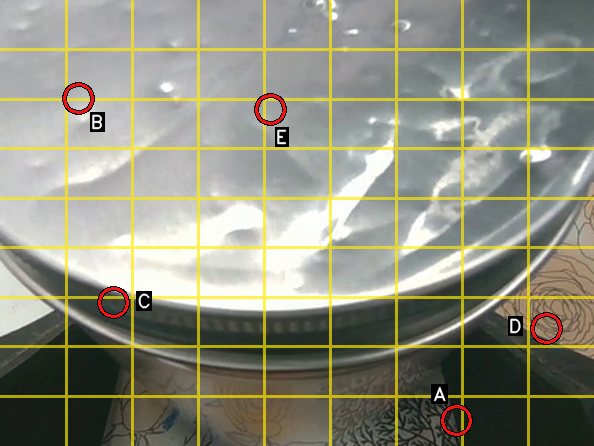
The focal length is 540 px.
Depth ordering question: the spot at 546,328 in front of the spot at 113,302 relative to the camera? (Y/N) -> N
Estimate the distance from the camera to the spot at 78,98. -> ~2.4 inches
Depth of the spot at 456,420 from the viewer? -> ~5.0 inches
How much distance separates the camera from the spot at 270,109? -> ~2.4 inches
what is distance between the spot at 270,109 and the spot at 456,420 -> ~3.9 inches
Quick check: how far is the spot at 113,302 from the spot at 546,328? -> ~5.1 inches
